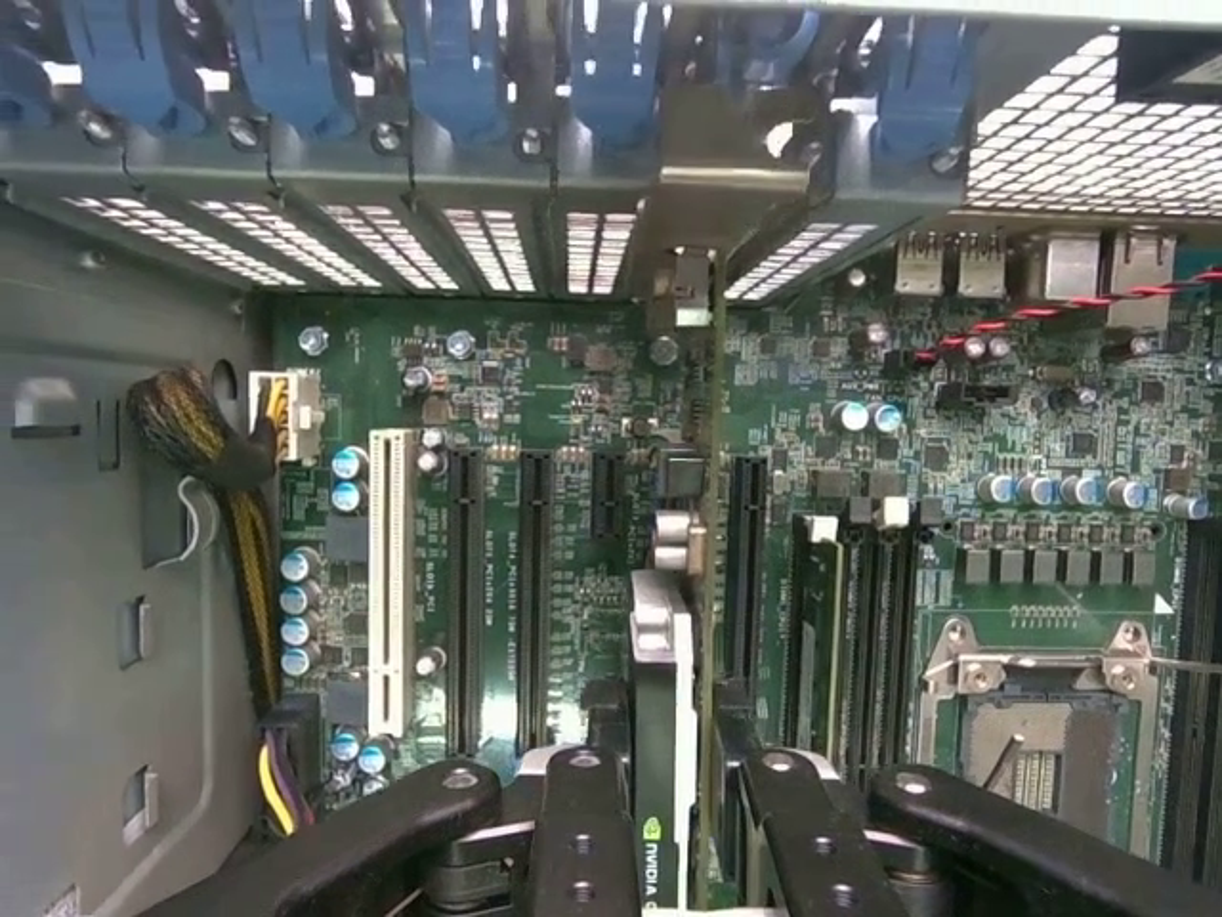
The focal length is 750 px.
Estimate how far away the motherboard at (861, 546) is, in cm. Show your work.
True span ≈ 27.3 cm
Edges: (282, 512), (1181, 566)
Span in the image = sqrt((1181 - 282)^2 + (566 - 512)^2) = 901 px
Depth = focal length * true span / span in the image = 750 * 27.3 / 901 = 22.7 cm
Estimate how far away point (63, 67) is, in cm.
10.0
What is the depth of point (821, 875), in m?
0.078
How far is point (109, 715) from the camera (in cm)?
15.2
